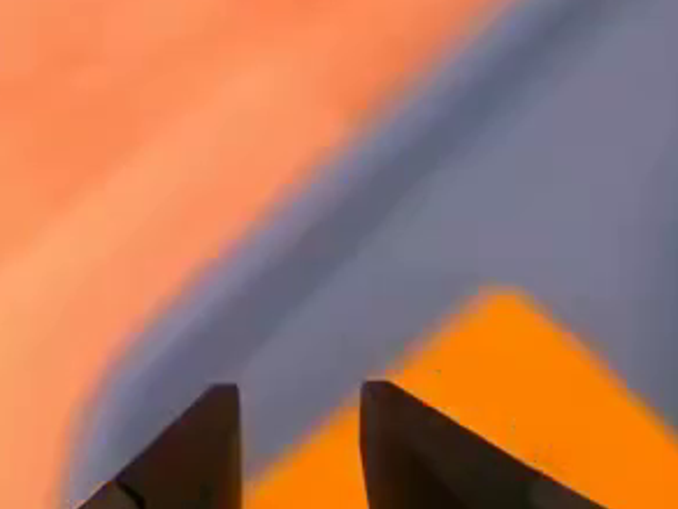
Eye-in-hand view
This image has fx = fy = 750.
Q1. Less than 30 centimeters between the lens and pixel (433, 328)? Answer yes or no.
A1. Yes.

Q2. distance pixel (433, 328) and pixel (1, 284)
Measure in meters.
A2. 0.120

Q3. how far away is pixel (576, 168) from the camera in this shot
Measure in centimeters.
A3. 23.1

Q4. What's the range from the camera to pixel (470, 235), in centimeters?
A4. 22.0

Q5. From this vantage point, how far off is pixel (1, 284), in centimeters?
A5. 20.0

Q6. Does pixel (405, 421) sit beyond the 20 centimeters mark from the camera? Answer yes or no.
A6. No.

